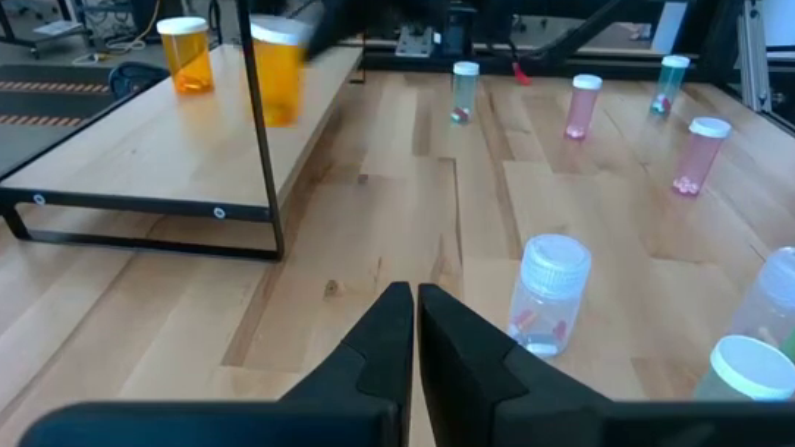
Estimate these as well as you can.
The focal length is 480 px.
When painting this scene from back to front, would the pink bottle at 709,128 be painted after the white cap at 751,364?

no

Drag the pink bottle at 709,128 horizontally toward the nearest side edge of the frame. Which of its sides is at the front, right or left?

right

As the wrist camera sees it, which direction, right or left, takes the gripper away from contact with the white cap at 751,364?

left

Assuming they are the same real size, which would fill more of this camera's frame, the white cap at 751,364 or the pink bottle at 709,128?

the white cap

If the gripper moved left, as seen from its wrist camera, would that carry it toward the white cap at 751,364?

no

